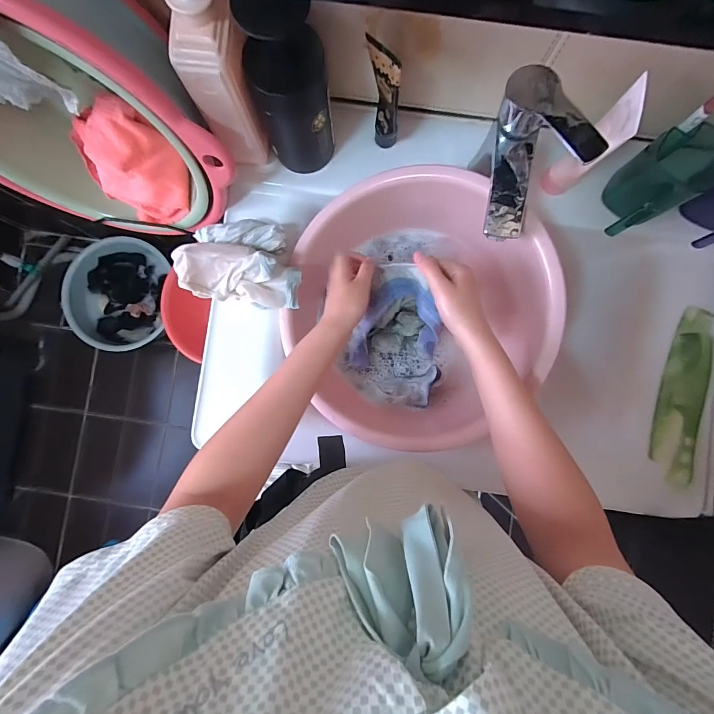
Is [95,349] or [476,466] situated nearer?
[476,466]

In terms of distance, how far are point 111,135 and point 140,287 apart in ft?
3.265

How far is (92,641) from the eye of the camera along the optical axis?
0.574 ft

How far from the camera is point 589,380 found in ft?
1.943

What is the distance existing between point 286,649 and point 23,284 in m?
1.796

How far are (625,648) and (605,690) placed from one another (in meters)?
0.055

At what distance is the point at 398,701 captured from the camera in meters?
0.151

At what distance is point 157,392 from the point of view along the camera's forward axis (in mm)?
1437

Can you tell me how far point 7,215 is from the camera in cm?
130.8

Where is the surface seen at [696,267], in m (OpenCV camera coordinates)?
(0.459, -0.121, 0.495)

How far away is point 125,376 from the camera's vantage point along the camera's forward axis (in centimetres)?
141.0

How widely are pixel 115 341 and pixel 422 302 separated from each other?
1.344 metres

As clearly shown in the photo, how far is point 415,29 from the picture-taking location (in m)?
0.399

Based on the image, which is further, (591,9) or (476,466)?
(476,466)

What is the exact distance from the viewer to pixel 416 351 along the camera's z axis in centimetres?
55.8

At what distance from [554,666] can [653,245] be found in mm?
565

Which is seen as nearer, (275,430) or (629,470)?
(275,430)

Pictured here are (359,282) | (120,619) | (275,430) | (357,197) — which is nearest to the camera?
(120,619)

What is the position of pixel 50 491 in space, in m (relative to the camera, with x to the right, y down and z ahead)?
(-1.270, 0.558, 1.517)

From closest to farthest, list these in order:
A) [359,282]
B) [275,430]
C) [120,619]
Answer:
[120,619], [275,430], [359,282]

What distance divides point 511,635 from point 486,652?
19 millimetres

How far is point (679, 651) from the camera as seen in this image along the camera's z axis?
19.3 cm

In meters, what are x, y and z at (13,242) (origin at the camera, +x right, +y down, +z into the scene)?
(-1.307, -0.437, 1.394)
